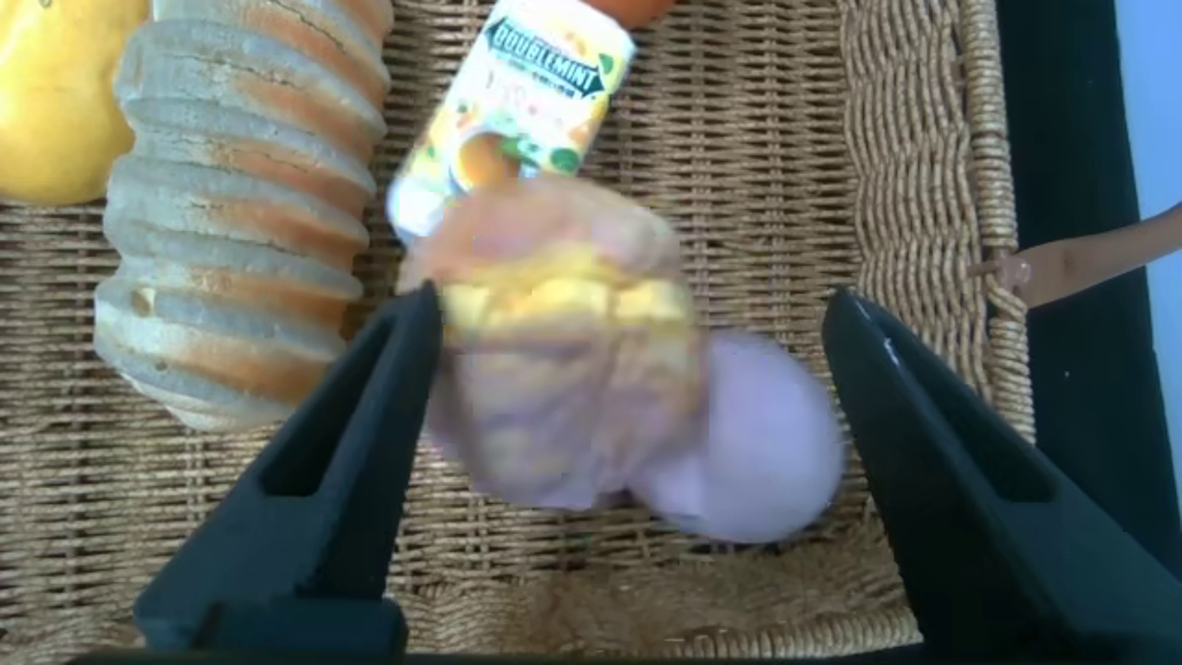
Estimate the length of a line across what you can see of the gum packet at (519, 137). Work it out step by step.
Physical span ≈ 4.1 cm
Edges: (444, 94), (574, 169)
Apparent span = sqrt((574 - 444)^2 + (169 - 94)^2) = 150 px
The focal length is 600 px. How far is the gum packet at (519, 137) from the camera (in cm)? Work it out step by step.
Depth = focal length * physical span / apparent span = 600 * 4.1 / 150 = 16.4 cm
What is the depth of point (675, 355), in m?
0.127
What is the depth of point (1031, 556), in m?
0.070
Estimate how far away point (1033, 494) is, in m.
0.080
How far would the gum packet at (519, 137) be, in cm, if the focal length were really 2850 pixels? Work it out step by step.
Depth = focal length * physical span / apparent span = 2850 * 4.1 / 150 = 77.9 cm
